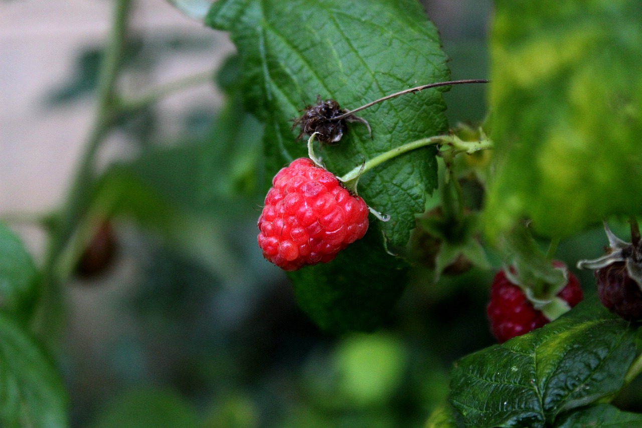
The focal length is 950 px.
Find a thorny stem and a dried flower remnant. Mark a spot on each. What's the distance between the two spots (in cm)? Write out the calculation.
Thorny stem: pixel (409, 92), depth ≈ 15.7 cm
Dried flower remnant: pixel (325, 121), depth ≈ 15.9 cm
Offset in the image plane ≈ 1.4 cm
Depth offset = 15.9 − 15.7 = 0.2 cm
Distance = √(offset in the image plane² + depth offset²) = √(1.4² + 0.2²) = 1.4 cm
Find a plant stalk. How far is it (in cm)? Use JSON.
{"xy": [419, 144], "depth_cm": 15.6}
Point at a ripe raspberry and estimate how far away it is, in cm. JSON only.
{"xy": [308, 217], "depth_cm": 15.3}
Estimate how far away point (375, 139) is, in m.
0.16
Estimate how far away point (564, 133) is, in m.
0.12
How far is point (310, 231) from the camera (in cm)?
15.4
